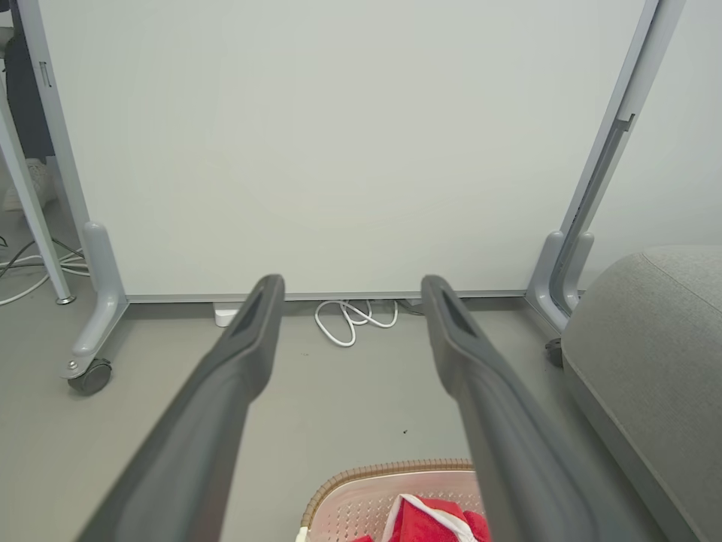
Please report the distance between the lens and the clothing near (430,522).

The camera is 35.9 centimeters from the clothing near (430,522).

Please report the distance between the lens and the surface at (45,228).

The camera is 77.0 centimeters from the surface at (45,228).

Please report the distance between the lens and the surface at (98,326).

The camera is 67.6 centimeters from the surface at (98,326).

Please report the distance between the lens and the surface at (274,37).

The camera is 54.6 centimeters from the surface at (274,37).

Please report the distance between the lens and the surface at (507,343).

The camera is 83.7 centimeters from the surface at (507,343).

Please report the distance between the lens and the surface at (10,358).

The camera is 68.9 centimeters from the surface at (10,358).

